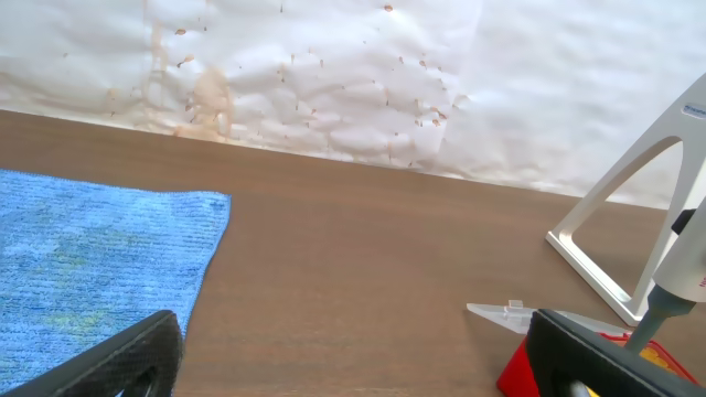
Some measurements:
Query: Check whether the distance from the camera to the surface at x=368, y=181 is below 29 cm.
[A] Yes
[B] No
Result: B
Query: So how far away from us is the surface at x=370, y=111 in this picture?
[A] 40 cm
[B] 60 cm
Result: B
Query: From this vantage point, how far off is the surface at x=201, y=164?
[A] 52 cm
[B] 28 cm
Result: A
